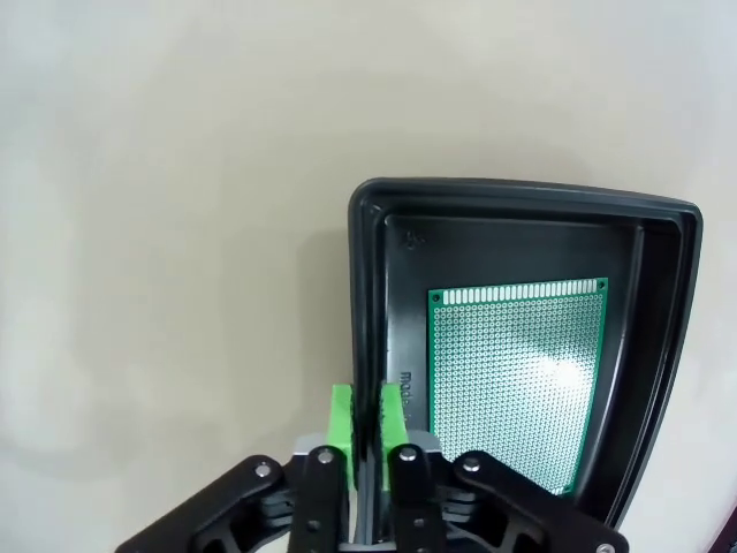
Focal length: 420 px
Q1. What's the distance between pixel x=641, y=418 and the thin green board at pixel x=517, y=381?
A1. Roughly 0.065 m.

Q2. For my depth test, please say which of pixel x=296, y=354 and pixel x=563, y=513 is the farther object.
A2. It's pixel x=296, y=354.

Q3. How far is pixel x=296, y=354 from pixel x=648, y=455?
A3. About 0.170 m apart.

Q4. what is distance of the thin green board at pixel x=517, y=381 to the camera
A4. It's 0.169 m away.

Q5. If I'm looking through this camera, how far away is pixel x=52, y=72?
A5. It's 0.129 m away.

